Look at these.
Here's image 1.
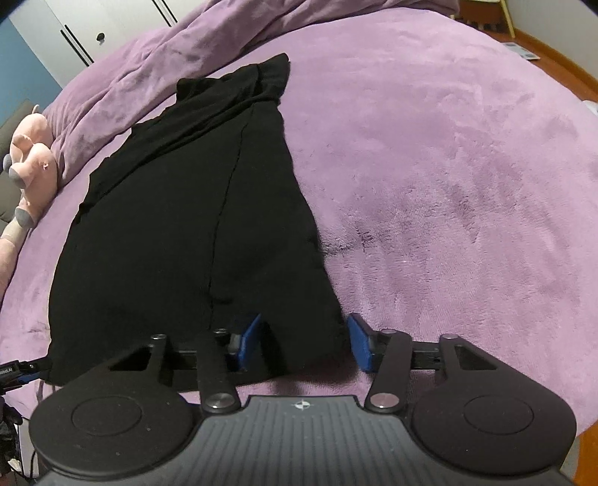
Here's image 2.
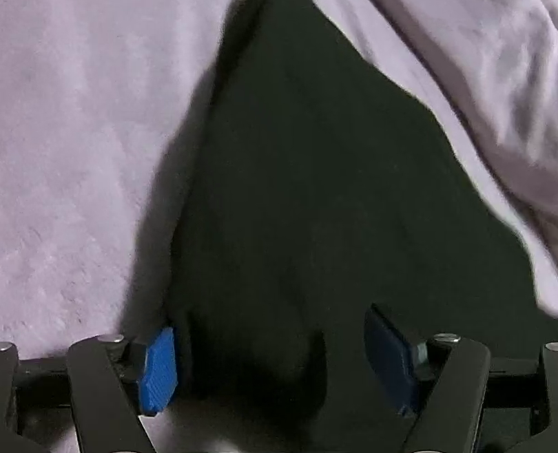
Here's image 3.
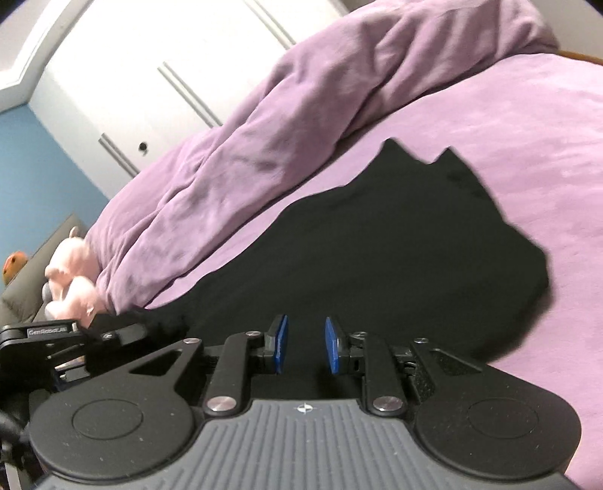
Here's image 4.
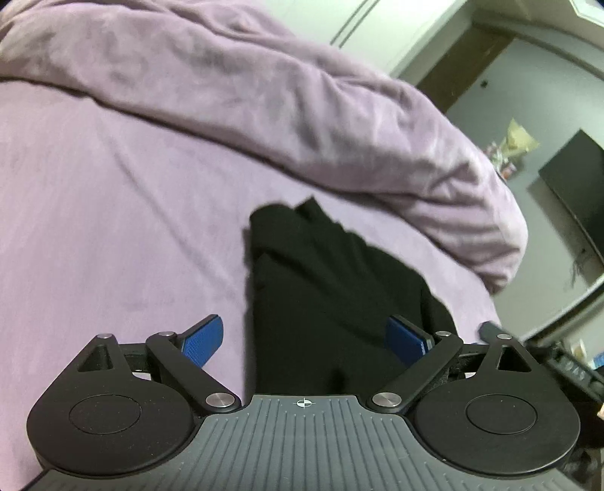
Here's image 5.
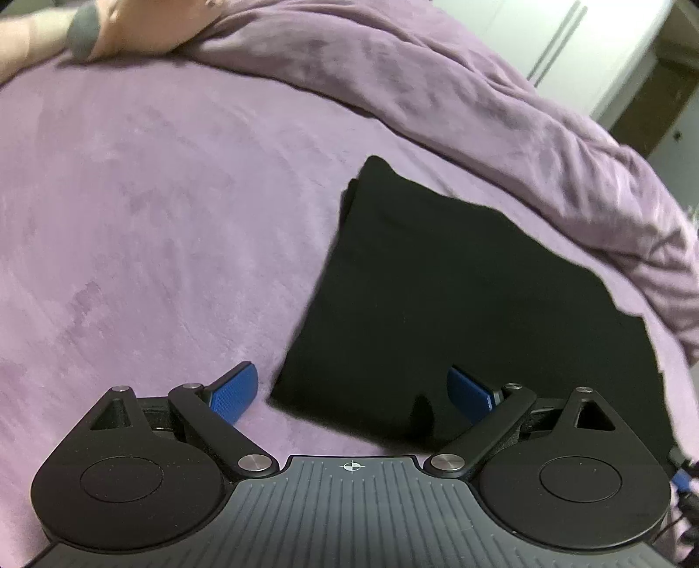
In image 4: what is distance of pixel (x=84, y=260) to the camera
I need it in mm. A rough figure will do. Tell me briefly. 166 mm.
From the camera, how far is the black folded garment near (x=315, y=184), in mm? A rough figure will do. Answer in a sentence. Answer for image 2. The camera is 205 mm from the black folded garment near (x=315, y=184).
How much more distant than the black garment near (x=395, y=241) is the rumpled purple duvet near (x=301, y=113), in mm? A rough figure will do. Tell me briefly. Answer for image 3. Looks like 193 mm.
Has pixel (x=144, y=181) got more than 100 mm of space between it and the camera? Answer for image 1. yes
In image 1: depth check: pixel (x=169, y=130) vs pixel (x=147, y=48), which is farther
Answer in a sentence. The more distant is pixel (x=147, y=48).
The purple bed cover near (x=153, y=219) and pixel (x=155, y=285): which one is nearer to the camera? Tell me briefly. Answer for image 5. Should be pixel (x=155, y=285).
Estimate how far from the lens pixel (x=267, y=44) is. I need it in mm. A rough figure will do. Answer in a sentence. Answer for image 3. I'd say 1547 mm.
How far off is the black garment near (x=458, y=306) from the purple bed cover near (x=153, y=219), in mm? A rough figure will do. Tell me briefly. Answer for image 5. About 219 mm, straight-line.
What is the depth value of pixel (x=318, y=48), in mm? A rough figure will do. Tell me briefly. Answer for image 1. Roughly 367 mm from the viewpoint.
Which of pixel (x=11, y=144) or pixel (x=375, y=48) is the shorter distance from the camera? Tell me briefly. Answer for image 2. Going with pixel (x=11, y=144).
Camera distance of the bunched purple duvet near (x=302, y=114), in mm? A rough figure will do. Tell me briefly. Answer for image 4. Depth: 346 mm.
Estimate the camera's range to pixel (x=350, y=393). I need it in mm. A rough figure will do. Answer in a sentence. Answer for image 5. It's 156 mm away.
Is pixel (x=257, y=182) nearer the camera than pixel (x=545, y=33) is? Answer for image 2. yes
